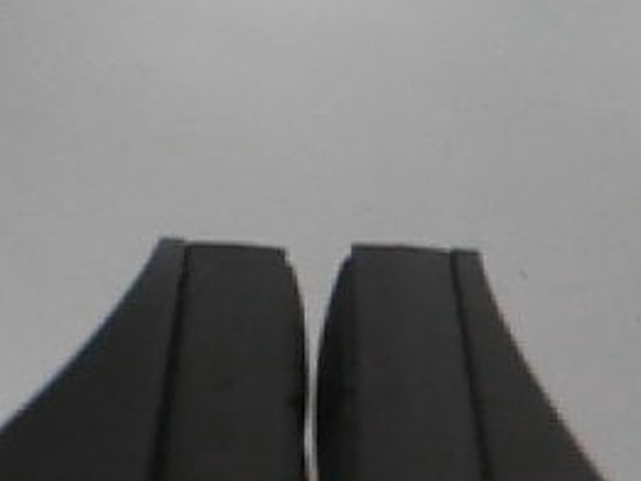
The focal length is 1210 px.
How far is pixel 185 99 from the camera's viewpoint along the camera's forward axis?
53.03 inches

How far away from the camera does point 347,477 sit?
87 millimetres

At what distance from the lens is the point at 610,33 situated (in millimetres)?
1067

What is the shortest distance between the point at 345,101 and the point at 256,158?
126mm

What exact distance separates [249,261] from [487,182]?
4.361ft

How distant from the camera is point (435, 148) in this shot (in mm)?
1426

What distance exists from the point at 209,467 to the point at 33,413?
1.4 cm

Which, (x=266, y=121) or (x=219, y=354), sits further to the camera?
(x=266, y=121)

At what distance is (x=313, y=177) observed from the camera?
1.353 metres

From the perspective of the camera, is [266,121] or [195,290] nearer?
[195,290]

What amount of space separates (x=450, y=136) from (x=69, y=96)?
17.66 inches

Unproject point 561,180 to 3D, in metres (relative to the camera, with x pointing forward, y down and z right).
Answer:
(1.434, -0.071, 0.282)

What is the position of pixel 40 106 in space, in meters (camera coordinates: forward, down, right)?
(1.371, -0.152, -0.320)

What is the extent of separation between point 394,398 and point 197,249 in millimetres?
28

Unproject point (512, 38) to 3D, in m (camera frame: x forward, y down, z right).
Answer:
(1.059, -0.178, 0.169)

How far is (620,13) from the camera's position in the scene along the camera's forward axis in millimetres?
1073

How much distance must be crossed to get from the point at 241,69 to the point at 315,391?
4.170 feet

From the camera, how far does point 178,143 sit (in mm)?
1353

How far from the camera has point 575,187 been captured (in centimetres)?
144.2

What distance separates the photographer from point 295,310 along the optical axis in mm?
105
